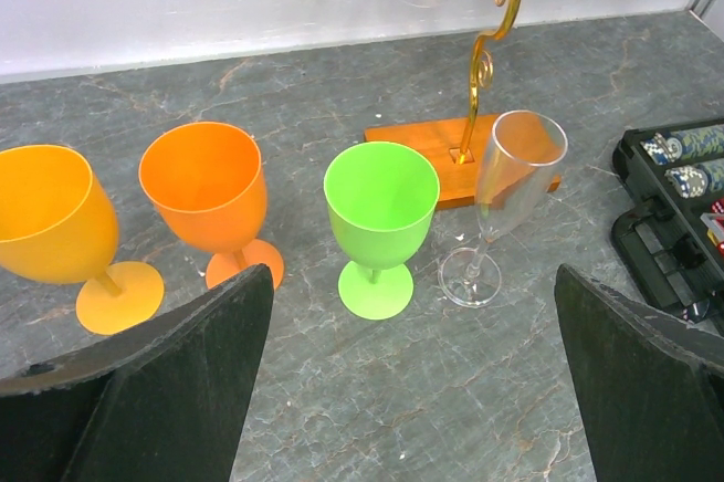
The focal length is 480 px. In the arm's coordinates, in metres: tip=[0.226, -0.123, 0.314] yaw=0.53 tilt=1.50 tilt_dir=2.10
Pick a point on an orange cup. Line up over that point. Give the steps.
Orange cup: at (202, 180)
Where the gripper would land: (381, 453)
Offset right in the picture ≈ -0.160 m
Offset up in the picture ≈ 0.183 m
Picture right, in the arm's axes = (cos(yaw), sin(yaw)) = (cos(0.53), sin(0.53)) = (0.863, 0.506)
Picture up, in the arm's axes = (-sin(yaw), cos(yaw)) = (-0.506, 0.863)
Move = offset right × picture right + offset up × picture up = -0.160 × (0.863, 0.506) + 0.183 × (-0.506, 0.863) = (-0.231, 0.077) m
Goal = tip + move = (0.226, -0.123) + (-0.231, 0.077) = (-0.005, -0.046) m
Distance to move = √((-0.231)² + 0.077²) = 0.243 m
Already lined up (within 0.02 m)? 0.243 ≥ 0.02, so no
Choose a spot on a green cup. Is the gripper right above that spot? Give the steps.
Green cup: at (381, 177)
Where the gripper would land: (381, 453)
Offset right in the picture ≈ -0.012 m
Offset up in the picture ≈ 0.183 m
Picture right, in the arm's axes = (cos(yaw), sin(yaw)) = (cos(0.53), sin(0.53)) = (0.863, 0.506)
Picture up, in the arm's axes = (-sin(yaw), cos(yaw)) = (-0.506, 0.863)
Move = offset right × picture right + offset up × picture up = -0.012 × (0.863, 0.506) + 0.183 × (-0.506, 0.863) = (-0.103, 0.152) m
Goal = tip + move = (0.226, -0.123) + (-0.103, 0.152) = (0.123, 0.029) m
Distance to move = √((-0.103)² + 0.152²) = 0.184 m
Lined up (within 0.02 m)? 0.184 ≥ 0.02, so no
